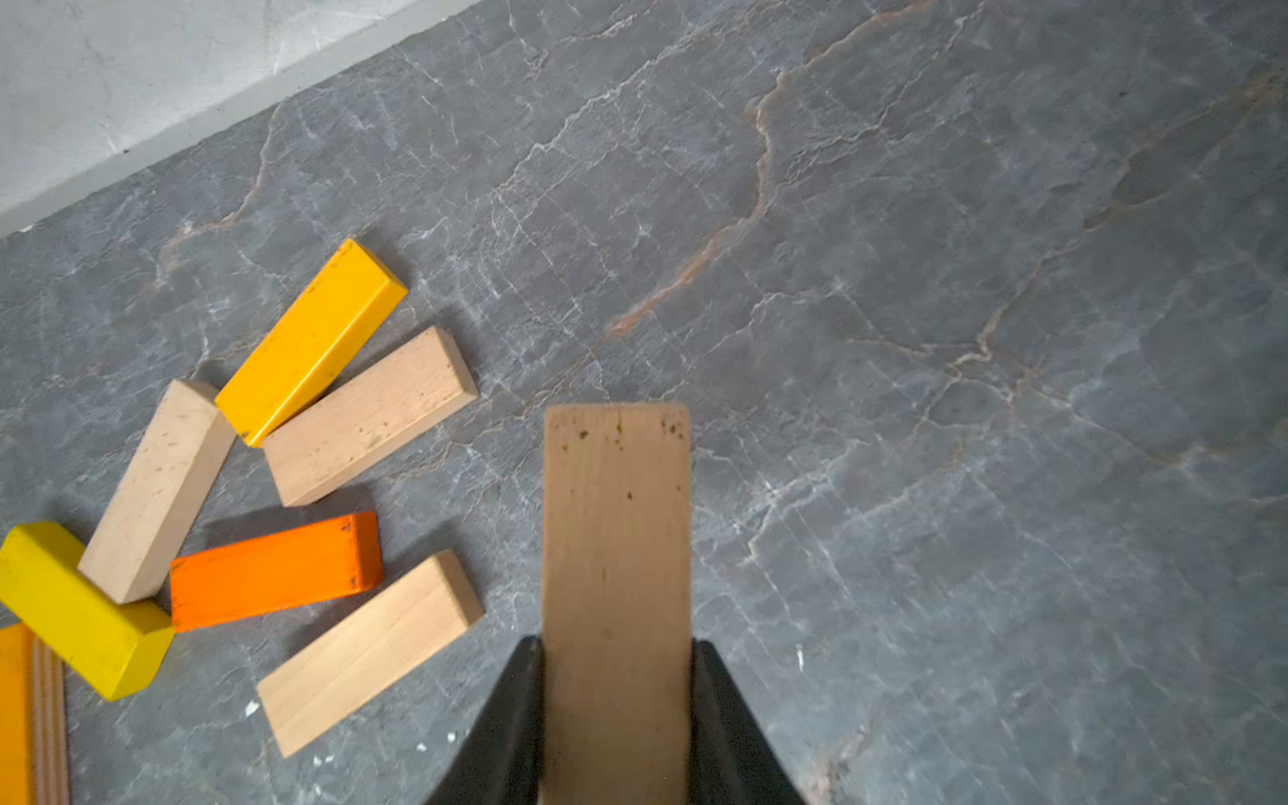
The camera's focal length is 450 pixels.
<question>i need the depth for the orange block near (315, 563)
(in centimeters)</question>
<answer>approx. 17.8 centimeters</answer>
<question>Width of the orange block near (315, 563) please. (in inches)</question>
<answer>approx. 1.1 inches</answer>
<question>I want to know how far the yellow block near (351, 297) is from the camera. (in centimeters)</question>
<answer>approx. 18.9 centimeters</answer>
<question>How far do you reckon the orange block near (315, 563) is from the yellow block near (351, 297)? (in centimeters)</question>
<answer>approx. 10.1 centimeters</answer>
